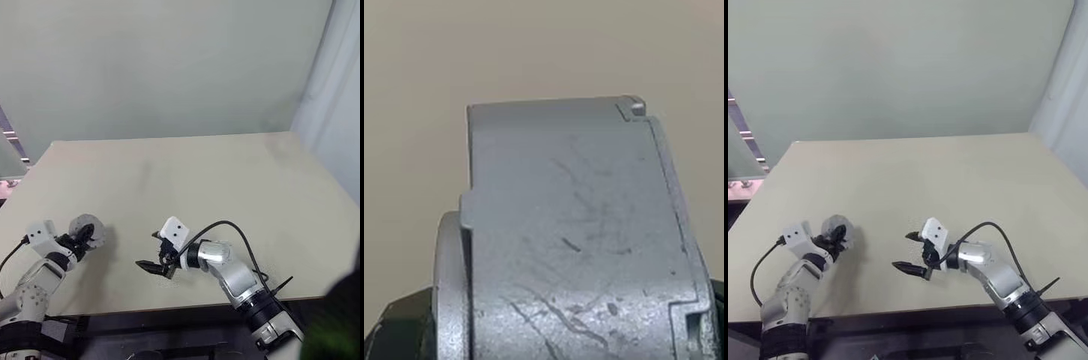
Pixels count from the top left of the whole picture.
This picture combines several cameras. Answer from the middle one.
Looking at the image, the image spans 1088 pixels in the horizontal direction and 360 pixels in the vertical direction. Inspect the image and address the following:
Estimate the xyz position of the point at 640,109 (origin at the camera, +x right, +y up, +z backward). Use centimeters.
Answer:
(1.6, 1.2, -10.3)

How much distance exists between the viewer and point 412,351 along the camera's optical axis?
2.84 inches

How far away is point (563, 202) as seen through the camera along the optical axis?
3.35 inches

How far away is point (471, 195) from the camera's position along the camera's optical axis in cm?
8.6

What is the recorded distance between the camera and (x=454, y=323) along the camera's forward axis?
0.076m

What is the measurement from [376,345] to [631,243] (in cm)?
3.6

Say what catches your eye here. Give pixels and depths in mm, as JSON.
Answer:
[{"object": "scuffed grey metal housing", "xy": [581, 338], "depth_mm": 71}]

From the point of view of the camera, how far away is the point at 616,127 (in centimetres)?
9.8

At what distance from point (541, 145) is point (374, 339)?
4.0 cm

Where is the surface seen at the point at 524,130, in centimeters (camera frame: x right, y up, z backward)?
(-0.3, 0.8, -9.8)

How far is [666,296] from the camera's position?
0.075 m

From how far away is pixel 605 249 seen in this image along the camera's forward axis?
0.080 metres

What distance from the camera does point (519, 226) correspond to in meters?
0.082

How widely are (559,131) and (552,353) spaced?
0.130ft
